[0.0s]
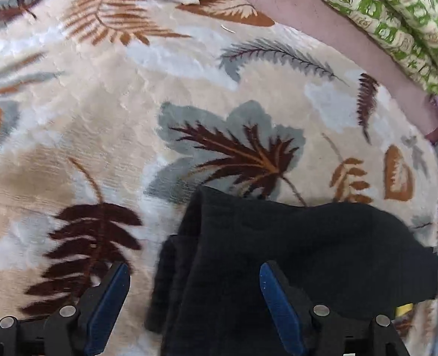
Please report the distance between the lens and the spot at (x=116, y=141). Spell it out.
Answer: Sixteen centimetres.
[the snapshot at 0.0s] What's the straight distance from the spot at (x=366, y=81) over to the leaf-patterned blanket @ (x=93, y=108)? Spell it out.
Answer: Forty-nine centimetres.
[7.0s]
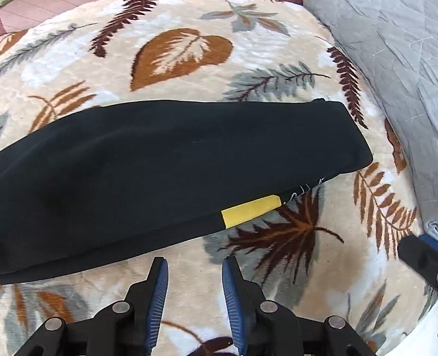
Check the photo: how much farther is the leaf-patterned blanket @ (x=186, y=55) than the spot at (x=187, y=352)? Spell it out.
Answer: Thirteen centimetres.
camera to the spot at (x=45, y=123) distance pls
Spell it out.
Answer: Twenty-one centimetres.
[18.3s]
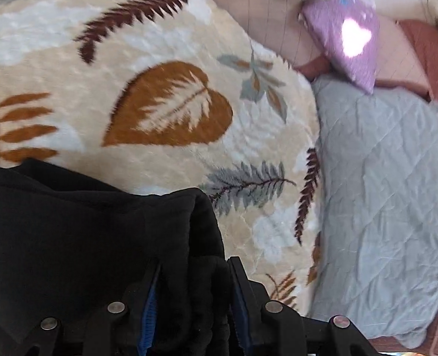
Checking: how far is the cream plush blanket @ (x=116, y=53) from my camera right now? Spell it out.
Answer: Nineteen centimetres.
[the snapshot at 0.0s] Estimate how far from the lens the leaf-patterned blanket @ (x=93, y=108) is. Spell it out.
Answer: Sixteen centimetres.
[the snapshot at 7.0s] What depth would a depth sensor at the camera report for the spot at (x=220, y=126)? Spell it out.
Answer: Twenty-three centimetres.
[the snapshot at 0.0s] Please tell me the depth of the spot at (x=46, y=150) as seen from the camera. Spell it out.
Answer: Thirteen centimetres.
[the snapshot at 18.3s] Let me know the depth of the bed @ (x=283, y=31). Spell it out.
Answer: Thirty-six centimetres.
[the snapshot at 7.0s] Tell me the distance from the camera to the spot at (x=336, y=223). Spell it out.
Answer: Twenty-three centimetres.
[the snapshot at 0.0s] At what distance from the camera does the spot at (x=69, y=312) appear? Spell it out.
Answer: Six centimetres.
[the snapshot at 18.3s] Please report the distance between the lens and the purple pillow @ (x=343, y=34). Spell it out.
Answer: Thirty-four centimetres.
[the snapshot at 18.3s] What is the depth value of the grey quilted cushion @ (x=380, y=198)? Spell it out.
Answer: Thirty-seven centimetres.
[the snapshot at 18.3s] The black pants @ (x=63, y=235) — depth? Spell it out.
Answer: Twelve centimetres.
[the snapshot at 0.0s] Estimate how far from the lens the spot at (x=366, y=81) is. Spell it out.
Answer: Thirty-eight centimetres.
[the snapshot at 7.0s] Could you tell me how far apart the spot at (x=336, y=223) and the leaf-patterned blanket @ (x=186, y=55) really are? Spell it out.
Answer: Twenty-eight centimetres.
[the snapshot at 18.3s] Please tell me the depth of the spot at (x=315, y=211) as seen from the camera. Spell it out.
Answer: Forty-three centimetres.
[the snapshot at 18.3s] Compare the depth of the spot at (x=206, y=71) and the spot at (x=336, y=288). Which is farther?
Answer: The spot at (x=336, y=288).
